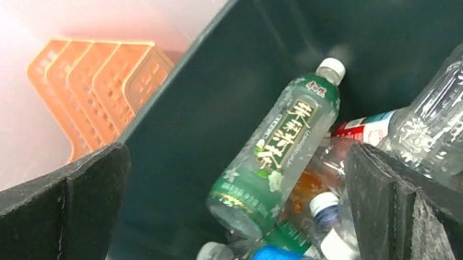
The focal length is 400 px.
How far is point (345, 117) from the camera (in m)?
0.51
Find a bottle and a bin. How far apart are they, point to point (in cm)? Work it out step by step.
Bottle: at (253, 187), depth ≈ 34.6 cm
Bin: at (383, 10), depth ≈ 36.0 cm
Difference in the image plane ≈ 19.6 cm
Depth difference = 36.0 - 34.6 = 1.4 cm
Straight-line distance = √(difference in the image plane² + depth difference²) = √(19.6² + 1.4²) = 19.6 cm
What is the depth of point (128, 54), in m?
0.61
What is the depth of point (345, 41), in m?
0.42
